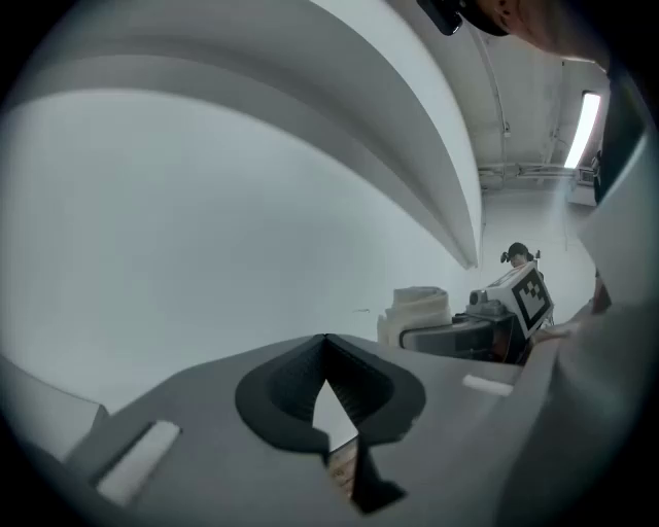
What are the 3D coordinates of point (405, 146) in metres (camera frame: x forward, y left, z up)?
(0.421, -0.269, 0.384)

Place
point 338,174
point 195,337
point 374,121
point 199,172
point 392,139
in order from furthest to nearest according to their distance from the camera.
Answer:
point 392,139, point 374,121, point 338,174, point 195,337, point 199,172

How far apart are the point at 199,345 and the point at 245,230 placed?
0.633 feet

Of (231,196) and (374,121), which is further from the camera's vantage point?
(374,121)

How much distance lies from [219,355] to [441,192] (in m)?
0.934

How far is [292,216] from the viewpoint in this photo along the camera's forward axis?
0.824 ft

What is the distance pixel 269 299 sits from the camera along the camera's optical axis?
0.246 metres

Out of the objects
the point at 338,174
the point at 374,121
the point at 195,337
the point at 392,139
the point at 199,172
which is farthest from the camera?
the point at 392,139

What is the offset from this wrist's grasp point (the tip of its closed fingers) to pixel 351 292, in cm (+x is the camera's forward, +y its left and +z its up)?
(24.8, -5.4, -2.3)

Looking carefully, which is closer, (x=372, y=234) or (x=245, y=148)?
(x=245, y=148)

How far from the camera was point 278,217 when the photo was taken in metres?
0.238

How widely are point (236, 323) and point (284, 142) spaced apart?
0.303 m

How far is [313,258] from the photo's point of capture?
0.290m

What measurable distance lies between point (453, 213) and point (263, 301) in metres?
0.996

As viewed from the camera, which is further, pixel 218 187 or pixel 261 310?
pixel 261 310

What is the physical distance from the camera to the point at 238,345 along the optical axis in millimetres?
217

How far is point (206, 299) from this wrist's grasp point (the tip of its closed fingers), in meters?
0.200

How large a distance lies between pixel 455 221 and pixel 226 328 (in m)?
1.156

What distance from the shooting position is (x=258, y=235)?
22.5cm

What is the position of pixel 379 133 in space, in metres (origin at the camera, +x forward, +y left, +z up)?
(0.393, -0.170, 0.399)

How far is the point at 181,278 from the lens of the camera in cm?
17.1

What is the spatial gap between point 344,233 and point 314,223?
76 millimetres

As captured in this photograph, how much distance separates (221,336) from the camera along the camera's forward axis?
20.4cm

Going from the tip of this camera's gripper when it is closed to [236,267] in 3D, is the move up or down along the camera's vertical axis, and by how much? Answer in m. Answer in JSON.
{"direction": "up", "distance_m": 0.043}

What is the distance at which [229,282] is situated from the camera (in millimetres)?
208

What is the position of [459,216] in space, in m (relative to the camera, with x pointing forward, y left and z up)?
(0.722, -0.781, 0.255)

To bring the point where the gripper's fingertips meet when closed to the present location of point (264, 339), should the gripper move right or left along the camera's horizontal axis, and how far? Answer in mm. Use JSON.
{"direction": "left", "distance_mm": 113}
